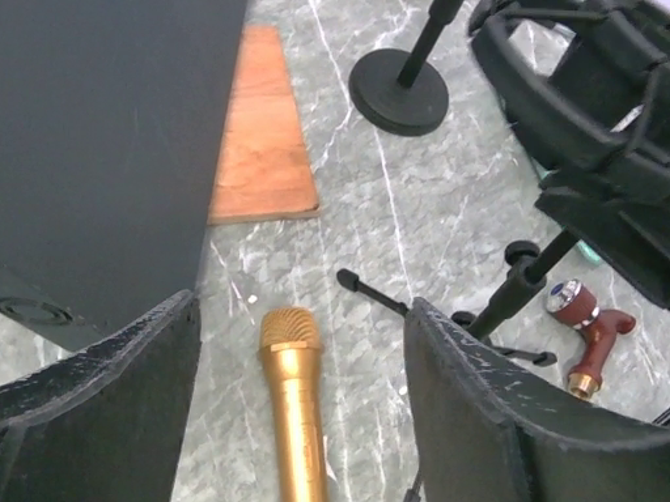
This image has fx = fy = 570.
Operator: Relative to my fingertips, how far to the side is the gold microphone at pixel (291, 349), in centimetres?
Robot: left 1.9 centimetres
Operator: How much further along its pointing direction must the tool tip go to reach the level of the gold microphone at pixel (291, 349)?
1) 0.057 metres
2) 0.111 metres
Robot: 2)
